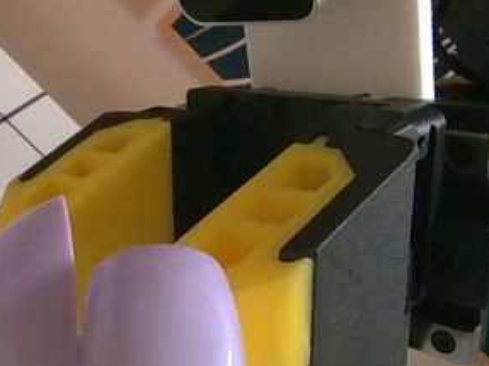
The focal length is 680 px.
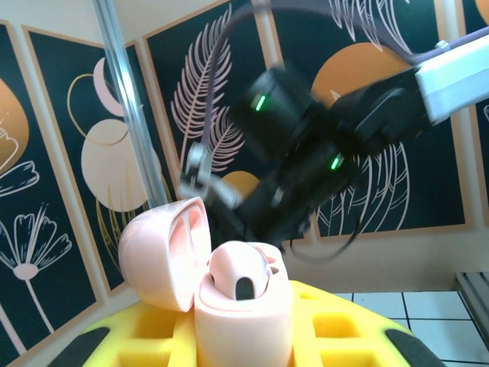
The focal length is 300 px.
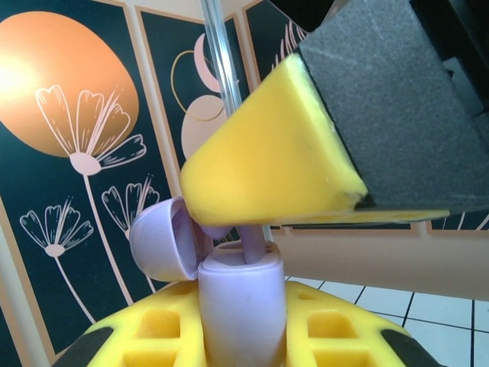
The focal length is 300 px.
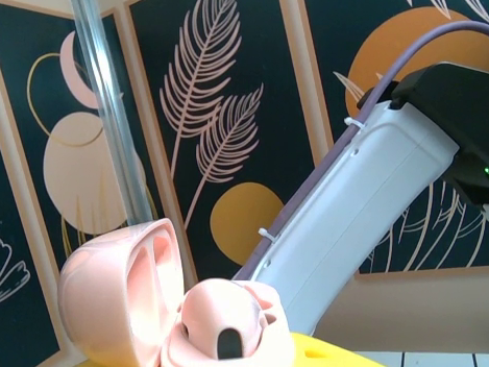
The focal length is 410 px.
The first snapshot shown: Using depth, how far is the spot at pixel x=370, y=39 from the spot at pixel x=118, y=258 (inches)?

Approx. 4.0 in

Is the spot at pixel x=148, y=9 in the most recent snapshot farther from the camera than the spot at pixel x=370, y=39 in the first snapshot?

Yes

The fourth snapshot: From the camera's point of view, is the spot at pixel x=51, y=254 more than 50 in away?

No

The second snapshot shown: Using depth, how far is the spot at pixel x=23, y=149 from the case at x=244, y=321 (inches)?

Approx. 27.6 in

